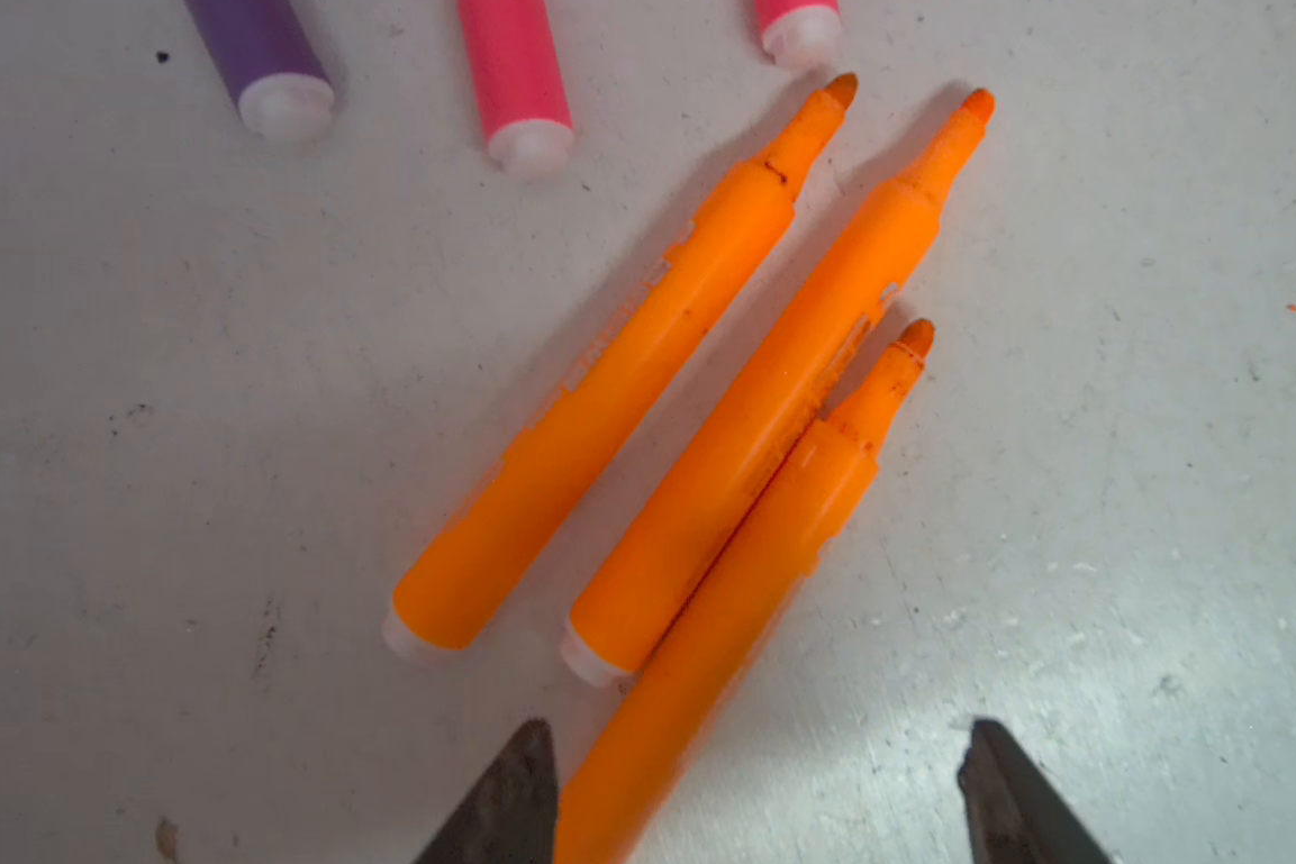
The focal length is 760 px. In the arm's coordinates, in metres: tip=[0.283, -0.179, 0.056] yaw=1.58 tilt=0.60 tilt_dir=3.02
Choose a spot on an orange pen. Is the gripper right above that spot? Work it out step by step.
Orange pen: pixel (508, 519)
Spot straight below the gripper: (735, 688)
Offset right in the picture ≈ -0.039 m
Offset up in the picture ≈ 0.026 m
Picture right, in the arm's axes = (cos(yaw), sin(yaw)) = (cos(1.58), sin(1.58)) = (-0.009, 1.000)
Picture up, in the arm's axes = (-sin(yaw), cos(yaw)) = (-1.000, -0.009)
Move = offset right * picture right + offset up * picture up = -0.039 * (-0.009, 1.000) + 0.026 * (-1.000, -0.009) = (-0.026, -0.039) m
Target = tip + move = (0.283, -0.179) + (-0.026, -0.039) = (0.257, -0.218) m
Distance to move = sqrt((-0.026)^2 + (-0.039)^2) = 0.047 m
Lined up (within 0.02 m)? 0.047 >= 0.02, so no
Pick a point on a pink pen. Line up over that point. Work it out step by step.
Pink pen: pixel (523, 108)
Spot straight below the gripper: (735, 688)
Offset right in the picture ≈ -0.037 m
Offset up in the picture ≈ 0.092 m
Picture right, in the arm's axes = (cos(yaw), sin(yaw)) = (cos(1.58), sin(1.58)) = (-0.009, 1.000)
Picture up, in the arm's axes = (-sin(yaw), cos(yaw)) = (-1.000, -0.009)
Move = offset right * picture right + offset up * picture up = -0.037 * (-0.009, 1.000) + 0.092 * (-1.000, -0.009) = (-0.092, -0.038) m
Target = tip + move = (0.283, -0.179) + (-0.092, -0.038) = (0.191, -0.217) m
Distance to move = sqrt((-0.092)^2 + (-0.038)^2) = 0.100 m
Lined up already (within 0.02 m)? 0.100 >= 0.02, so no
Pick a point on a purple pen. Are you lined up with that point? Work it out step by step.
Purple pen: pixel (269, 80)
Spot straight below the gripper: (735, 688)
Offset right in the picture ≈ -0.079 m
Offset up in the picture ≈ 0.096 m
Picture right, in the arm's axes = (cos(yaw), sin(yaw)) = (cos(1.58), sin(1.58)) = (-0.009, 1.000)
Picture up, in the arm's axes = (-sin(yaw), cos(yaw)) = (-1.000, -0.009)
Move = offset right * picture right + offset up * picture up = -0.079 * (-0.009, 1.000) + 0.096 * (-1.000, -0.009) = (-0.095, -0.080) m
Target = tip + move = (0.283, -0.179) + (-0.095, -0.080) = (0.188, -0.259) m
Distance to move = sqrt((-0.095)^2 + (-0.080)^2) = 0.124 m
Lined up (within 0.02 m)? 0.124 >= 0.02, so no
